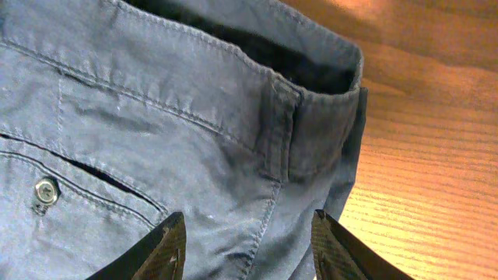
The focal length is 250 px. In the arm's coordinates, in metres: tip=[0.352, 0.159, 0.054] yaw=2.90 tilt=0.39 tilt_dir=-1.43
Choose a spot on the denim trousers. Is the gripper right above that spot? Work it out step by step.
Denim trousers: pixel (184, 102)
Going straight down, the gripper lands at: (258, 199)
Error right in the picture: about -0.038 m
Error up in the picture: about 0.051 m
Picture right, in the arm's axes = (cos(yaw), sin(yaw)) = (cos(2.90), sin(2.90)) = (-0.971, 0.239)
Picture up, in the arm's axes = (-sin(yaw), cos(yaw)) = (-0.239, -0.971)
Move = error right * picture right + error up * picture up = -0.038 * (-0.971, 0.239) + 0.051 * (-0.239, -0.971) = (0.025, -0.059) m
Target = tip + move = (0.352, 0.159) + (0.025, -0.059) = (0.377, 0.100) m
Distance to move = sqrt(0.025^2 + (-0.059)^2) = 0.064 m
Lined up (within 0.02 m)? 0.064 >= 0.02, so no
